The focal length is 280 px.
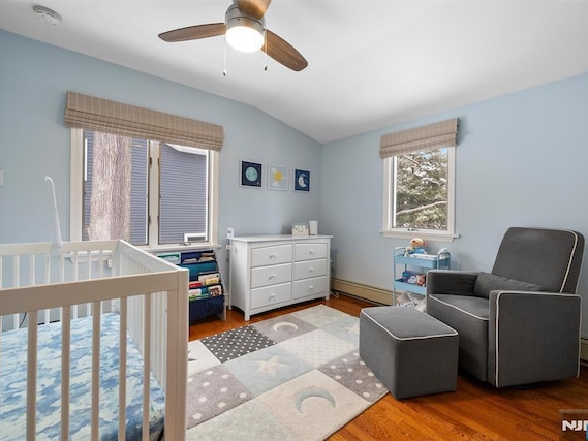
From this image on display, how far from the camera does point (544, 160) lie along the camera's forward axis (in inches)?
89.7

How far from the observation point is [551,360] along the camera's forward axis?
67.6 inches

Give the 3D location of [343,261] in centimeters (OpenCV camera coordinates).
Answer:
(68, 56, 383)

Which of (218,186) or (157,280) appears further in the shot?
(218,186)

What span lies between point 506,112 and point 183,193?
10.4ft

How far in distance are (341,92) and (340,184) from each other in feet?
4.30

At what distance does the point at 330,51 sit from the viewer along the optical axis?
225cm

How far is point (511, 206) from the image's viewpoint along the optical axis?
2451 millimetres

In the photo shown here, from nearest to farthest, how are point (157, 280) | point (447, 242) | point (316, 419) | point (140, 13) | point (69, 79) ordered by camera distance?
point (157, 280), point (316, 419), point (140, 13), point (69, 79), point (447, 242)

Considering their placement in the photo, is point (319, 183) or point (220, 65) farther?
point (319, 183)

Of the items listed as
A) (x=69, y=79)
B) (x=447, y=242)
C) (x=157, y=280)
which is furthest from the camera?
(x=447, y=242)

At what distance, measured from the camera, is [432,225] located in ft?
9.97

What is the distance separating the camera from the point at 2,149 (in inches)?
80.6

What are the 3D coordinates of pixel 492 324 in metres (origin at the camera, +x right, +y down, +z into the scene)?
(1.20, 0.63, 1.68)

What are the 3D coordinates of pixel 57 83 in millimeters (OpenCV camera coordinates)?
(-1878, -1091, 2224)

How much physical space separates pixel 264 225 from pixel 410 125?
206cm

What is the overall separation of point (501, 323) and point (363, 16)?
7.00 feet

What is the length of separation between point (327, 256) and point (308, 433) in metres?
2.27

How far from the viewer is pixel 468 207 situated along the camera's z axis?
271cm

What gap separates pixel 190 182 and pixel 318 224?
1.93 m

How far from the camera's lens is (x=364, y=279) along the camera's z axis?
3.55 metres

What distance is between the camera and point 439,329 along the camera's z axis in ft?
5.65

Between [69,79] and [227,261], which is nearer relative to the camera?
[69,79]
